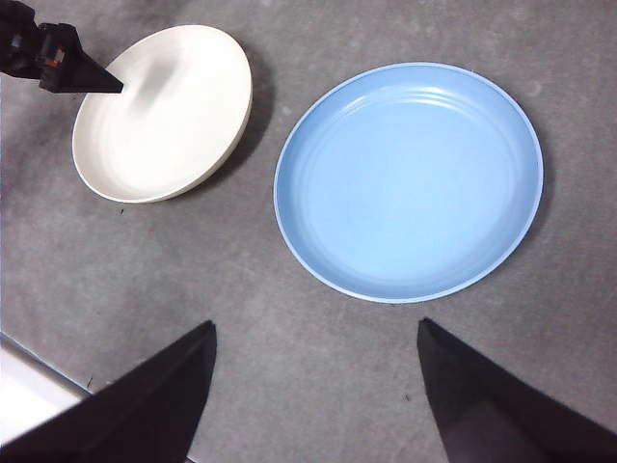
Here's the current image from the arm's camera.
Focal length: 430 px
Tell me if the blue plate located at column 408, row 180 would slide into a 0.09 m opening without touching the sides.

No.

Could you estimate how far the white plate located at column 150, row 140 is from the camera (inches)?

Approximately 17.5 in.

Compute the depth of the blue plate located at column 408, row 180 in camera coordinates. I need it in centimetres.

Roughly 34.9 cm.

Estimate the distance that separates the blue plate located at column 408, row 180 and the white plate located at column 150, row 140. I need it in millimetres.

It comes to 266 mm.

